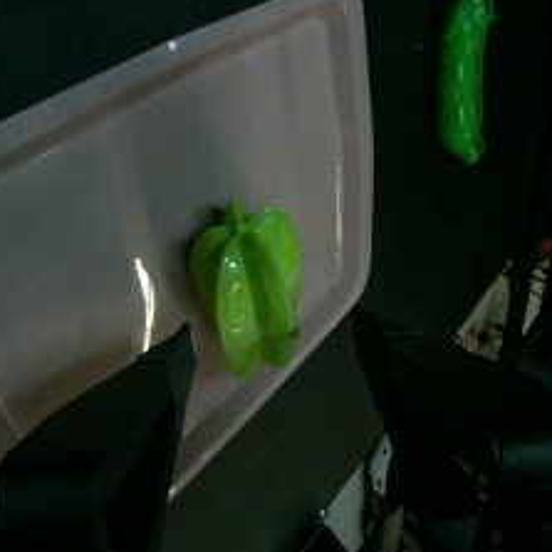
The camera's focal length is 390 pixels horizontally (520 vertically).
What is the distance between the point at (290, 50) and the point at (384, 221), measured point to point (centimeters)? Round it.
13
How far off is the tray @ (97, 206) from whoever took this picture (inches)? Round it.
6
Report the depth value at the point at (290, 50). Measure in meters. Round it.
0.19
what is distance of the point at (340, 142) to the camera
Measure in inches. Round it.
9
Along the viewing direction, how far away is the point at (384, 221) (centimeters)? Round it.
29
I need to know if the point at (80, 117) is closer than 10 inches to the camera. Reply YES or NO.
YES.
